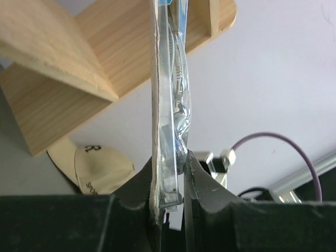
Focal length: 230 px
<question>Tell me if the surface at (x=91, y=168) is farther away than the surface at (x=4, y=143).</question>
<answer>yes</answer>
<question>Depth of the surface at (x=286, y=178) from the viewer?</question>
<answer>73.5 cm</answer>
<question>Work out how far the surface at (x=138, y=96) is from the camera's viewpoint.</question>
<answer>61.0 cm</answer>
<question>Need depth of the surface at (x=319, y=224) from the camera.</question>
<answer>3.1 cm</answer>
